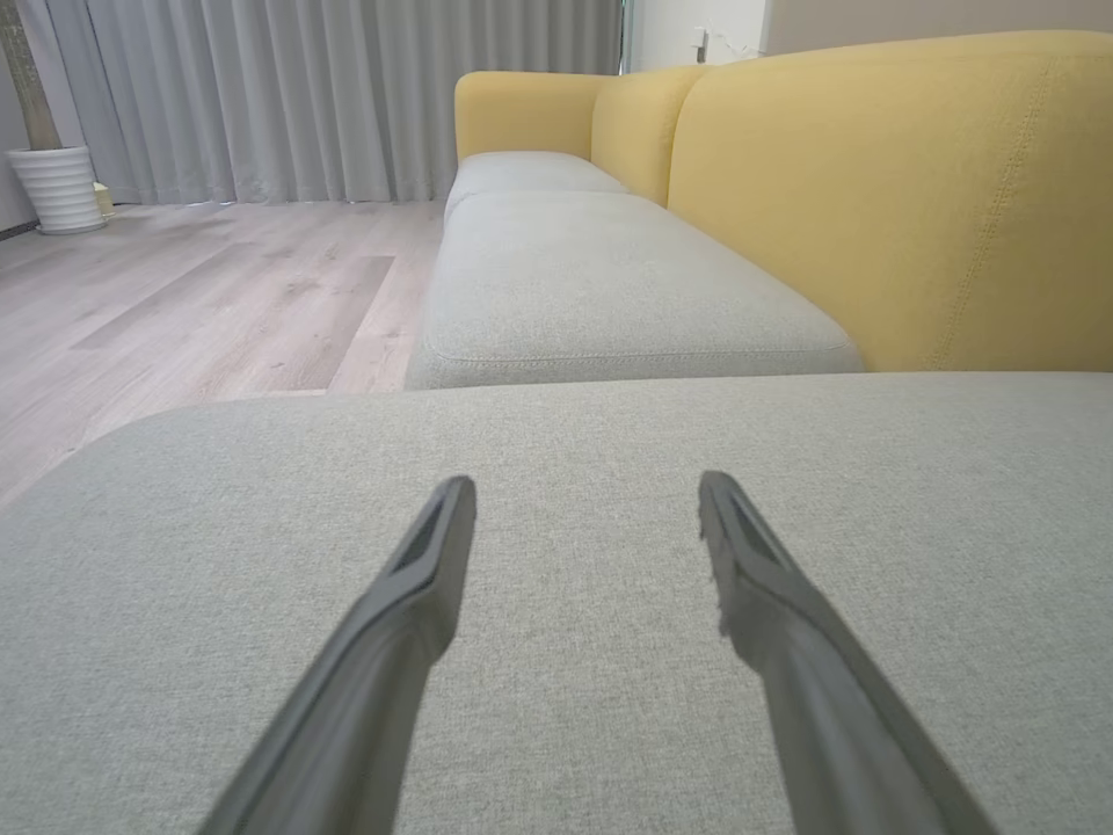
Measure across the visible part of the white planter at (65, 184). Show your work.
Physical size ≈ 30.2 cm
Edge pixels: (30, 200), (94, 172)
Apparent size = √((94 - 30)² + (200 - 172)²) = 70 px
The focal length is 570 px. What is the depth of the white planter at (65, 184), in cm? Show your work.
Distance from the camera = focal length × physical size / apparent size = 570 × 30.2 / 70 = 245.9 cm
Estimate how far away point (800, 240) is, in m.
0.916
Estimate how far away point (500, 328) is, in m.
0.660
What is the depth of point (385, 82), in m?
3.178
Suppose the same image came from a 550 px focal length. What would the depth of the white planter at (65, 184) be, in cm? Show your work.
Distance from the camera = focal length × physical size / apparent size = 550 × 30.2 / 70 = 237.3 cm
